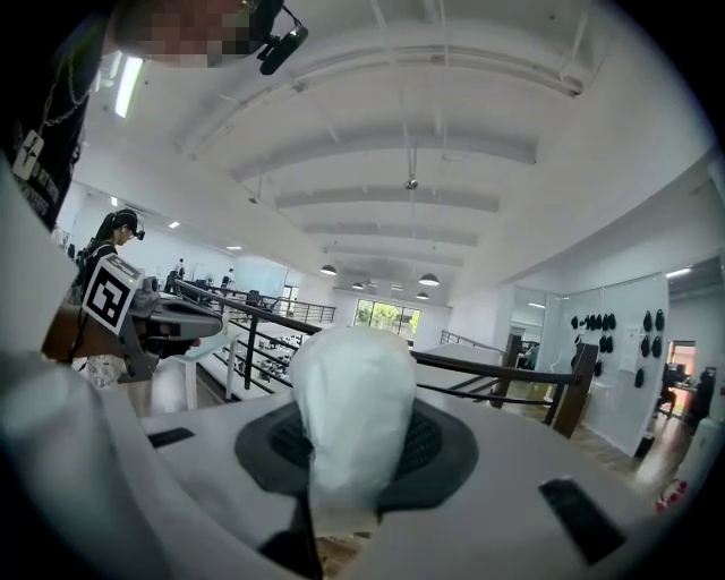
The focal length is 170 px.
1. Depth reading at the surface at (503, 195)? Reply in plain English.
In this image, the depth of the surface at (503, 195) is roughly 7.9 feet.
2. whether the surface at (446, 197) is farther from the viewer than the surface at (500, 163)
yes
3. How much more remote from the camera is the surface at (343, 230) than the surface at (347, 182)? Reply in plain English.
The additional distance from the camera to the surface at (343, 230), beyond the surface at (347, 182), is 6.3 feet.
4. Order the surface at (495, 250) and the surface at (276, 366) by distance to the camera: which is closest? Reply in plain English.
For the surface at (495, 250) versus the surface at (276, 366), closer to the camera is the surface at (495, 250).
